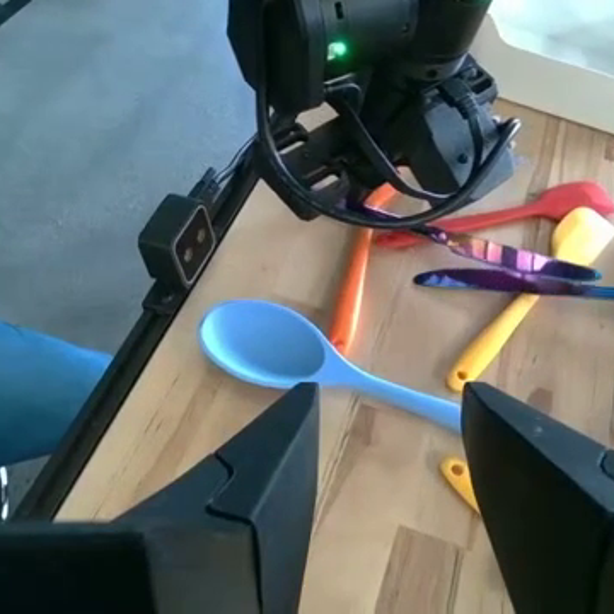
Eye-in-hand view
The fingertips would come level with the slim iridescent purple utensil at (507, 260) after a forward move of 30.8 cm.
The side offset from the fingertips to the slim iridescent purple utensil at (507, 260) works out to 11.1 cm right.
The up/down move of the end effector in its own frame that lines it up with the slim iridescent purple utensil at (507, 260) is 5.8 cm down.
